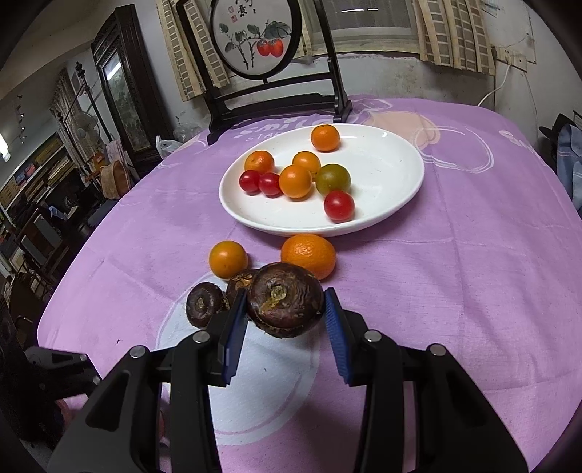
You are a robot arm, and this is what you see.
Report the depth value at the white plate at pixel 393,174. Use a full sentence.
From the look of it, the white plate at pixel 393,174 is 0.247 meters from the camera.

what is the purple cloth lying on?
a table

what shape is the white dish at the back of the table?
round, like an oval from here

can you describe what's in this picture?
a table with a purple cloth holds a white dish of orange, red and green fruit, with more orange and dark brown round items in front of it and black gripper parts at the bottom edge.

